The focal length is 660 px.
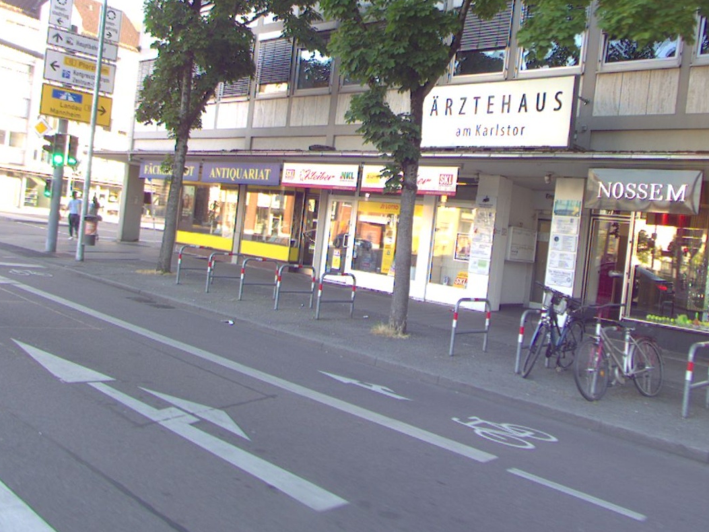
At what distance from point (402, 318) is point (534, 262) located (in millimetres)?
6476

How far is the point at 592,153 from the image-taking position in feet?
36.7

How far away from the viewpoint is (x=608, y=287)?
1424 centimetres

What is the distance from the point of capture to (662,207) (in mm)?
10627

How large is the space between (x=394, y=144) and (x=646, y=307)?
31.4ft

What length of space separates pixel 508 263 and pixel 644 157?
18.1ft

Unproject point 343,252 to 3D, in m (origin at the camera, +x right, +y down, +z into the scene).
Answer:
(-0.31, -0.36, 18.58)

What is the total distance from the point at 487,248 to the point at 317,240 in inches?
346

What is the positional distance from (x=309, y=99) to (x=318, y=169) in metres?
3.54

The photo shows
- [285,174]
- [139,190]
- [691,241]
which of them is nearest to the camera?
[691,241]

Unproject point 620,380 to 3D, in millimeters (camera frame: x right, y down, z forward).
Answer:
(3176, 1316, 7965)

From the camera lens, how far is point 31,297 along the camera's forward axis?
34.9ft

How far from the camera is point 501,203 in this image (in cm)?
1455

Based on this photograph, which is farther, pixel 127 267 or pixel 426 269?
pixel 127 267

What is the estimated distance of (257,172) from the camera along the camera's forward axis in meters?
17.6

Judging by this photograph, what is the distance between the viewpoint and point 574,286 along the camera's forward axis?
43.4 feet

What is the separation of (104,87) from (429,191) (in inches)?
420

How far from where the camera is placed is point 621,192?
11.0m

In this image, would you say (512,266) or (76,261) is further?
(76,261)

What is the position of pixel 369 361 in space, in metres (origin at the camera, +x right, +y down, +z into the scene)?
(0.19, 1.20, 8.77)

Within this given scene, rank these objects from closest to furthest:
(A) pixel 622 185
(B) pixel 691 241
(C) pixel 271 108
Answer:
(A) pixel 622 185 < (B) pixel 691 241 < (C) pixel 271 108

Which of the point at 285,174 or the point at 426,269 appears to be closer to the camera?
the point at 426,269

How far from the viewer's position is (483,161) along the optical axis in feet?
41.6
